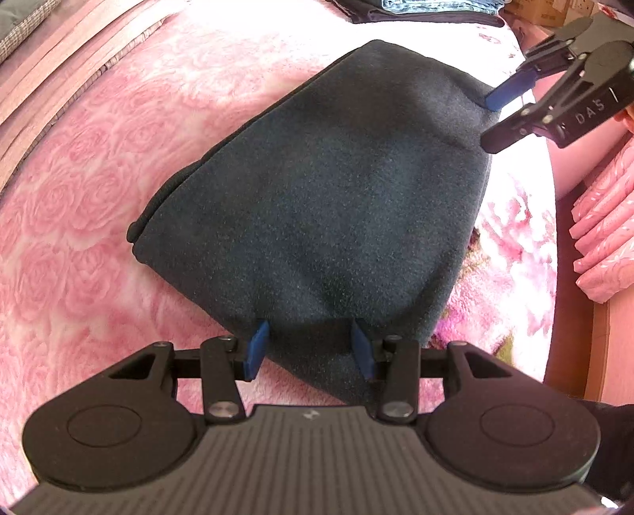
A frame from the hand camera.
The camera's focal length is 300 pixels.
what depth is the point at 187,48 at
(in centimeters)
44.2 cm.
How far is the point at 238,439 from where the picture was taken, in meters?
Estimated at 0.051 m.
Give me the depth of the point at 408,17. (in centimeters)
Roughly 38.7 cm.
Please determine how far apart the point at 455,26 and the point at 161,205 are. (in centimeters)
Looks like 60.7 cm.
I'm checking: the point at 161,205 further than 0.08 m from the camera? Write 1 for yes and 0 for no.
1
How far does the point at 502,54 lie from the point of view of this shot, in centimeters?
About 35.0 cm from the camera.
